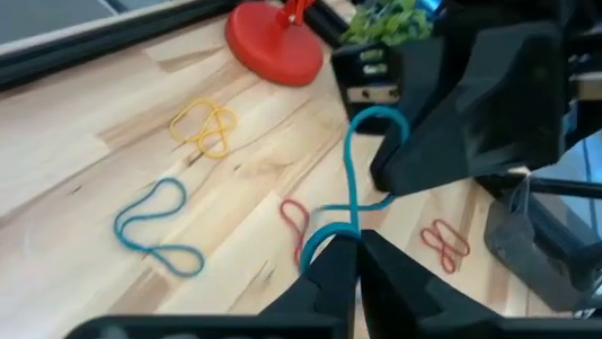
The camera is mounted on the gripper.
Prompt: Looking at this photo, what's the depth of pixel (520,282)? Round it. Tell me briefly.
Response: Close to 0.54 metres.

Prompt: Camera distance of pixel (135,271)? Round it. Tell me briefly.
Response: 0.30 metres, roughly.

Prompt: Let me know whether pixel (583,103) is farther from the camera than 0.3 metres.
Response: No.

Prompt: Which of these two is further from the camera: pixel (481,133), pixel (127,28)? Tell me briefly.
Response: My answer is pixel (127,28).

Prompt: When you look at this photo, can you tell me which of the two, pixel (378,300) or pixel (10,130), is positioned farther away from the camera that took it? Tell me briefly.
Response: Pixel (10,130) is deeper.

